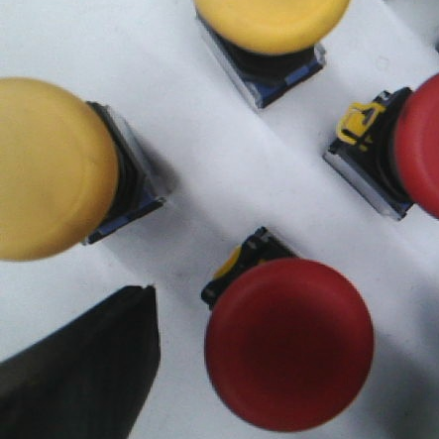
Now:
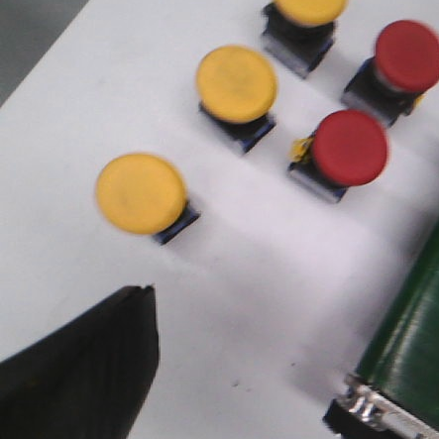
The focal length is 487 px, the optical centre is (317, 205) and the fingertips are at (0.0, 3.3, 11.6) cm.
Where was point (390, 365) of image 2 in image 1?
out of view
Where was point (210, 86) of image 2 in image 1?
out of view
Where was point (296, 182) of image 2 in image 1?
[335, 173]
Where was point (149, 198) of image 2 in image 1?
[30, 194]
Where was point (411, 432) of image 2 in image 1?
out of view
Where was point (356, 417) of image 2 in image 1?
out of view
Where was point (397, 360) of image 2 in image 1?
out of view
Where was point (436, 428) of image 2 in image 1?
out of view
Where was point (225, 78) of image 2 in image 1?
out of view
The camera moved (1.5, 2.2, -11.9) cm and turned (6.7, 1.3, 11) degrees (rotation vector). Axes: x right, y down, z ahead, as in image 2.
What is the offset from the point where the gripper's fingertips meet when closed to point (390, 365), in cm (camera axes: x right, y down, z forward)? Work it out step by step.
Match in image 1: out of view, so can't triangulate
Depth by eye ≈ 23.0 cm
Right of the camera = (x − centre x) × depth / focal length = (390 − 317) × 23.0 / 487 = 3.4 cm
Down from the camera = (y − centre y) × depth / focal length = (365 − 205) × 23.0 / 487 = 7.6 cm
From the fingertips = (right, down, depth) − fingertips = (3.4, 7.6, 23.0) − (0.0, 3.3, 11.6) = (3.4, 4.3, 11.4) cm
Between the fingers? no
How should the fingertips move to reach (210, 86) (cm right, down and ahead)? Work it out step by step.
Match in image 1: out of view, so can't triangulate
Depth by eye ≈ 22.7 cm
Right of the camera = (x − centre x) × depth / focal length = (210 − 317) × 22.7 / 487 = -5.0 cm
Down from the camera = (y − centre y) × depth / focal length = (86 − 205) × 22.7 / 487 = -5.5 cm
From the fingertips = (right, down, depth) − fingertips = (-5.0, -5.5, 22.7) − (0.0, 3.3, 11.6) = (-5.0, -8.8, 11.1) cm
Between the fingers? no
